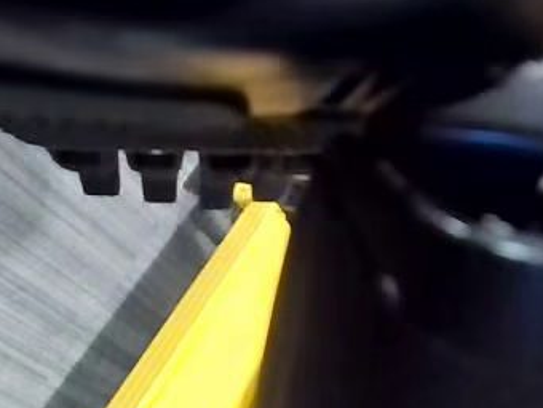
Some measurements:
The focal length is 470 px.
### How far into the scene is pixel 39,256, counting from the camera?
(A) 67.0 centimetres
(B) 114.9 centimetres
A

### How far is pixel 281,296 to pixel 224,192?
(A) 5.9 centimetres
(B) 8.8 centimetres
A

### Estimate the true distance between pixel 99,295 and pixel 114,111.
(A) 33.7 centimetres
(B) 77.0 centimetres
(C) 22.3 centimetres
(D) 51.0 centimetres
B

